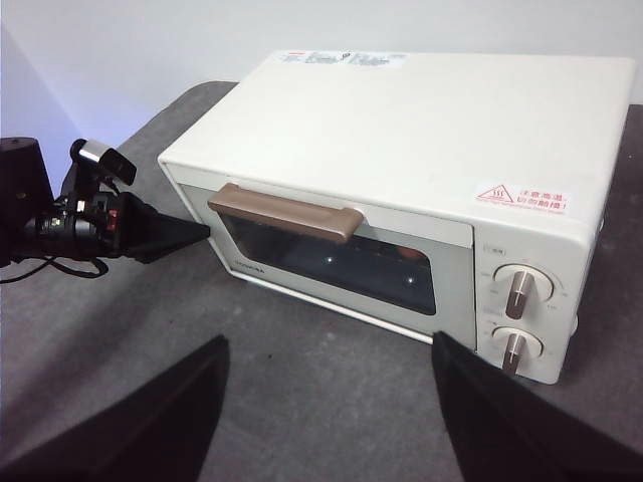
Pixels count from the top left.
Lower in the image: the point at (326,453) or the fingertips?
the point at (326,453)
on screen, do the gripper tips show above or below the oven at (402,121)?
below
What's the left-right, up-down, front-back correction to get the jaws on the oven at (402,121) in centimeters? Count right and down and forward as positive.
5.9, -2.9, 27.5
